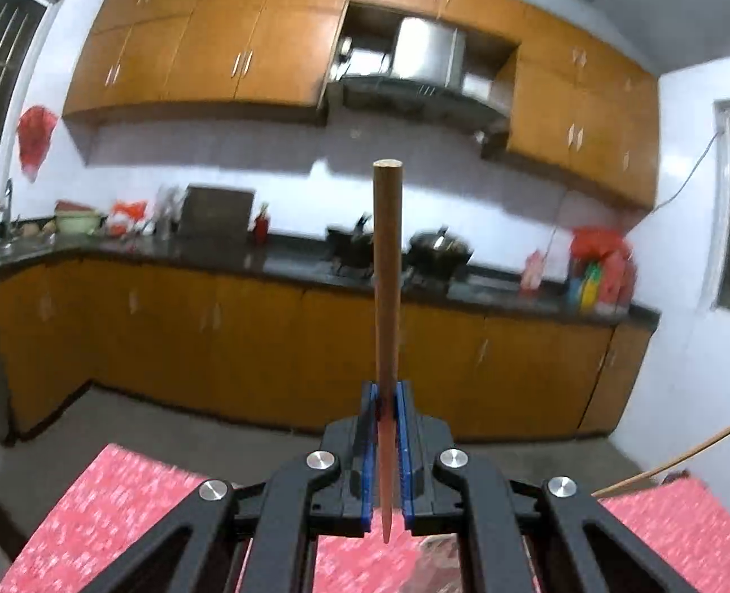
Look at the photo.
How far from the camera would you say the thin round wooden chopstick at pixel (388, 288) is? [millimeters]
92
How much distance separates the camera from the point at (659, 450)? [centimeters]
127.6
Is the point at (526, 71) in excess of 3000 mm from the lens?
nope
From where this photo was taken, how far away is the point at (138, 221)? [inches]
66.6
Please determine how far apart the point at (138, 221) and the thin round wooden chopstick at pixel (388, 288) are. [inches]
83.9
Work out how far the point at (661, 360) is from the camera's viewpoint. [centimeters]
142.4
